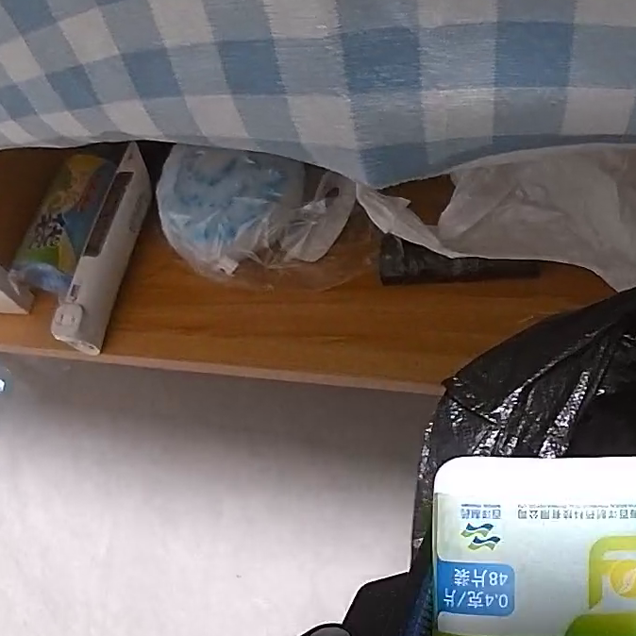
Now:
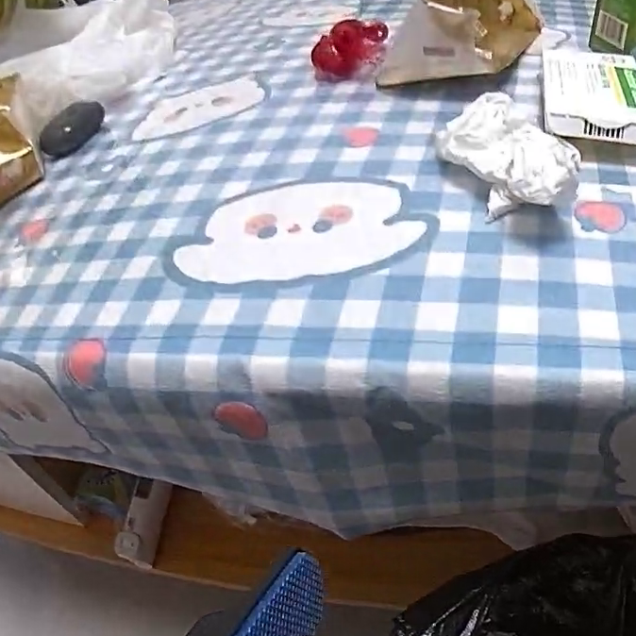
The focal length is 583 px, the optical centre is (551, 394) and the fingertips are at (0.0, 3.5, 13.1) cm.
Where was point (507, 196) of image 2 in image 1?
out of view
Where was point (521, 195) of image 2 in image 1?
out of view
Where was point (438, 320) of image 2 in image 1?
out of view
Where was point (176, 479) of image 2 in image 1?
[74, 123]
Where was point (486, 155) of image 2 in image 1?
out of view
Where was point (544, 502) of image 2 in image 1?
out of view
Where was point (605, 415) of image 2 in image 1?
out of view
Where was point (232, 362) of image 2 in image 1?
out of view
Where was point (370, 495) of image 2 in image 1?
[448, 51]
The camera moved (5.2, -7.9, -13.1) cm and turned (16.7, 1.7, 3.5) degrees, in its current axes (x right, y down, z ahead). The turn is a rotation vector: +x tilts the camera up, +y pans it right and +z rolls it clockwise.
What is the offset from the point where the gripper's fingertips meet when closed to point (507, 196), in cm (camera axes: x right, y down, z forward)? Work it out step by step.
Match in image 1: out of view, so can't triangulate
Estimated depth ~ 24.7 cm
Right of the camera ~ -2.0 cm
Down from the camera ~ -8.7 cm
Offset = (right, down, depth) - fingertips = (-2.0, -8.7, 24.7) - (0.0, 3.5, 13.1) = (-2.0, -12.2, 11.6) cm
Between the fingers? no
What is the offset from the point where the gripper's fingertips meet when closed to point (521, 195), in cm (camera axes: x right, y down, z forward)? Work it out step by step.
Match in image 1: out of view, so can't triangulate
Estimated depth ~ 22.3 cm
Right of the camera ~ -1.2 cm
Down from the camera ~ -7.9 cm
Offset = (right, down, depth) - fingertips = (-1.2, -7.9, 22.3) - (0.0, 3.5, 13.1) = (-1.2, -11.4, 9.2) cm
Between the fingers? no
